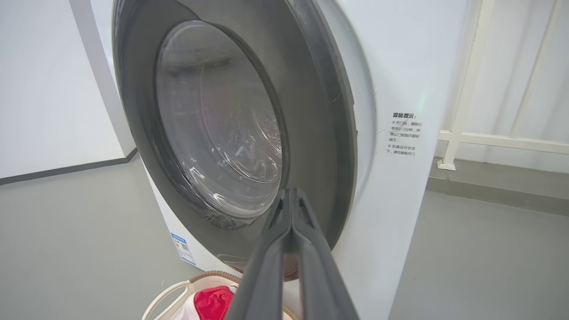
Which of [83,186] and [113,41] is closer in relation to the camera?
[113,41]

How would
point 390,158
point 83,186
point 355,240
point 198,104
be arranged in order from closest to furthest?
point 390,158 → point 355,240 → point 198,104 → point 83,186

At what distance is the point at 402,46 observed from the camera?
0.195 m

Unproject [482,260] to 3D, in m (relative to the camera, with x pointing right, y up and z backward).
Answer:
(0.578, -0.293, -0.608)

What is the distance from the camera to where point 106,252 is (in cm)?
74.1

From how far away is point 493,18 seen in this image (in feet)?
2.388

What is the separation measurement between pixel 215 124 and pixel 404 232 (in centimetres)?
35.8

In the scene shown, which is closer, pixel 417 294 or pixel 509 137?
pixel 417 294

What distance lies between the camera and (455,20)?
17.0 cm

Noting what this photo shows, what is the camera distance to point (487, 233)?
27.66 inches

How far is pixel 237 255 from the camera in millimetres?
407

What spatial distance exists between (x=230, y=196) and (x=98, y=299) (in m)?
0.531

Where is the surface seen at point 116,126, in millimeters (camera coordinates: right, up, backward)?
(-1083, 219, -1405)

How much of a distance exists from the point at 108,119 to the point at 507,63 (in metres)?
2.019

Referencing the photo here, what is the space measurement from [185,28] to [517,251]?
1.018 meters

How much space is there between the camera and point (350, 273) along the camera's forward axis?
1.114 feet

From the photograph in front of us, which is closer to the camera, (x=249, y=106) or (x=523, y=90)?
(x=249, y=106)

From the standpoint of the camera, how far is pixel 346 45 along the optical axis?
0.217m

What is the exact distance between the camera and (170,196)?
46.7 centimetres

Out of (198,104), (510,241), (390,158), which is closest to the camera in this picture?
(390,158)

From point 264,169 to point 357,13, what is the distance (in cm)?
27.5

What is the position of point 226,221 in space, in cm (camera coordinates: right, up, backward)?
(-10.9, -11.9, -42.3)

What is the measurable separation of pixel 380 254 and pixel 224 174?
319 mm
